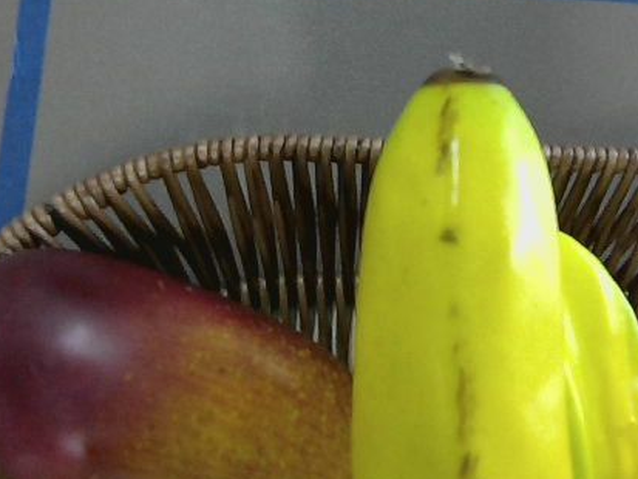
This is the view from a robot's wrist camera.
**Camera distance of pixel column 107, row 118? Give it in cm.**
About 23.5 cm

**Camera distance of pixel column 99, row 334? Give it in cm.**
About 16.5 cm

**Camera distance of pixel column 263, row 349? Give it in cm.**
About 16.8 cm

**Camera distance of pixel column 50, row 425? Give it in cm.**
About 16.1 cm

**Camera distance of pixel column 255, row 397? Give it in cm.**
About 16.2 cm

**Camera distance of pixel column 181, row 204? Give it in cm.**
About 19.8 cm

